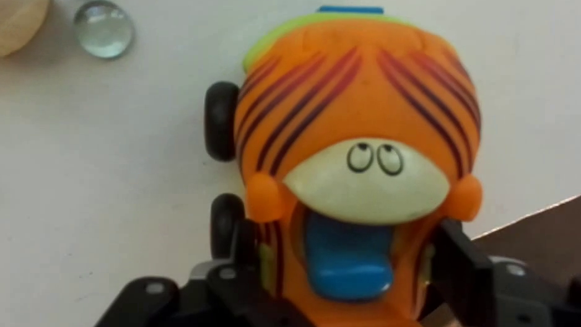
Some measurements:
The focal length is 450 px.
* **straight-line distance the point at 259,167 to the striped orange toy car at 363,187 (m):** 0.031
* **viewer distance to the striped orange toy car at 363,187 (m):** 0.124
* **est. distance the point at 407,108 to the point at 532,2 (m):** 0.120
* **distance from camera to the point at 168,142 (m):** 0.191
